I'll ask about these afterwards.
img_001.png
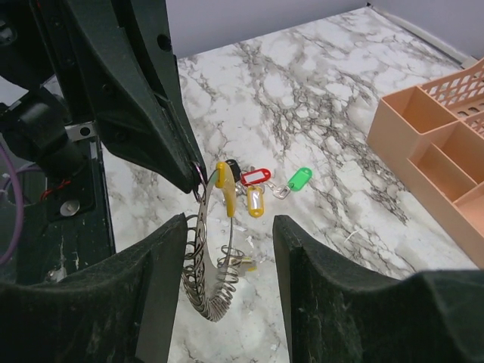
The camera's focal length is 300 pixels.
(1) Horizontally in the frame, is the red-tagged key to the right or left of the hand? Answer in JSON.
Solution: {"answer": "right"}
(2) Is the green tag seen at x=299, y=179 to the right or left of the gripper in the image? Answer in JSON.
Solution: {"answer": "right"}
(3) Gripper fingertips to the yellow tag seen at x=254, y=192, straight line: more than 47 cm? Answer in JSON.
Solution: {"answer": false}
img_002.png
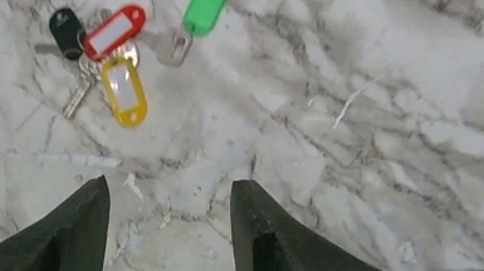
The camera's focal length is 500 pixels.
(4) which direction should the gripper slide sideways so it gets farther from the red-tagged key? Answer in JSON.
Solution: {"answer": "right"}
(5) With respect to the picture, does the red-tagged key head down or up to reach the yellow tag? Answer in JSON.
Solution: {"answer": "down"}
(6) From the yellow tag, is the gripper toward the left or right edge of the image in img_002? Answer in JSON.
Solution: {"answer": "right"}
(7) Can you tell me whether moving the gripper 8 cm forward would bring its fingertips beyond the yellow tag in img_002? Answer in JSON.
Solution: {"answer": false}
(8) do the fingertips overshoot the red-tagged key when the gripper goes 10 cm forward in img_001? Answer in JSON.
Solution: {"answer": false}
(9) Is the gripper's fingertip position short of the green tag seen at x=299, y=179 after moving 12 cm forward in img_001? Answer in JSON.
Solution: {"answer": true}
